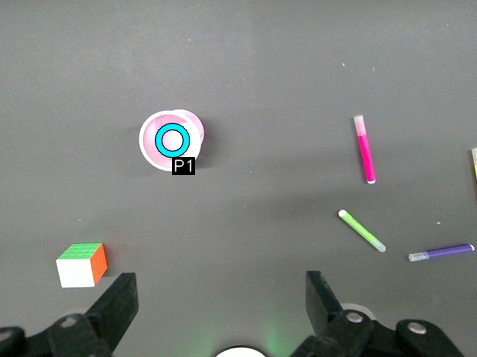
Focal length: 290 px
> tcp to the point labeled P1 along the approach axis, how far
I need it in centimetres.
36.3 cm
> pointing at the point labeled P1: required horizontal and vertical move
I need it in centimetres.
left 11.3 cm, up 10.4 cm
